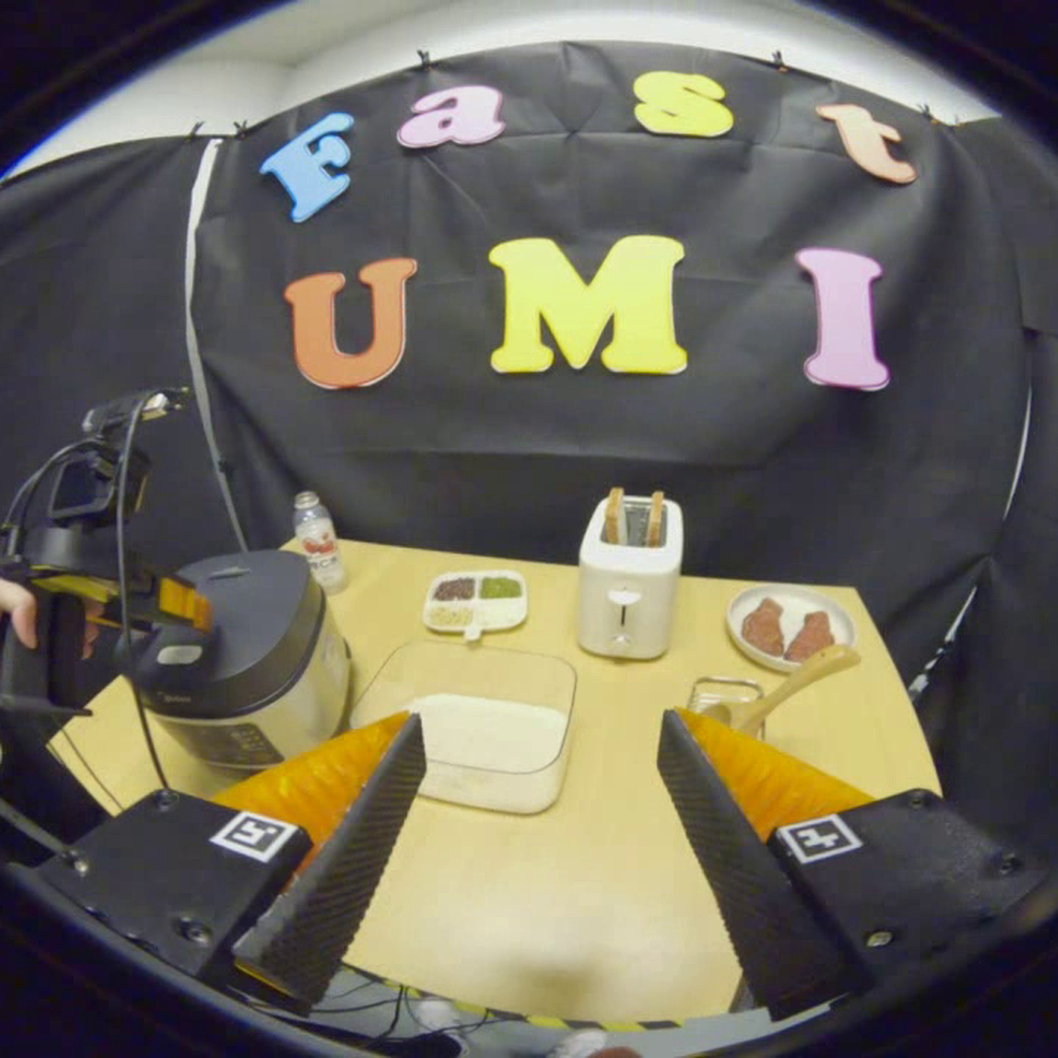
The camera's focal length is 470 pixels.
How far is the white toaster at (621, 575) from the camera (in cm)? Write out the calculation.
True size ~ 11.8 cm
Opposite edges: (579, 571), (676, 582)
Size in pixels = sqrt((676 - 579)**2 + (582 - 571)**2) = 98 px
Distance from the camera = focal length * true size / size in pixels = 470 * 11.8 / 98 = 56.6 cm
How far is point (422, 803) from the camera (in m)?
0.399
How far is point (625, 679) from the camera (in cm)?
57.1
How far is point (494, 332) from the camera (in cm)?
79.5
